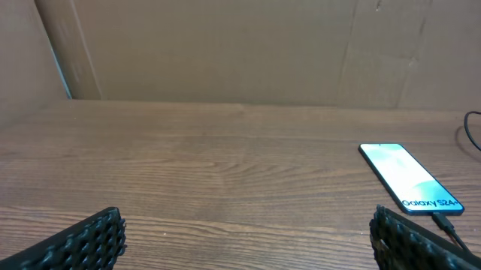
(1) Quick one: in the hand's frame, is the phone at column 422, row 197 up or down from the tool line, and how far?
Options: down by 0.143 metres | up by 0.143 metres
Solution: down by 0.143 metres
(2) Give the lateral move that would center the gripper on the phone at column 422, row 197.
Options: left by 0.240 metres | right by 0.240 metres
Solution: right by 0.240 metres
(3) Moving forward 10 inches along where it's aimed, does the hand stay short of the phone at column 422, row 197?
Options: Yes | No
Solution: No
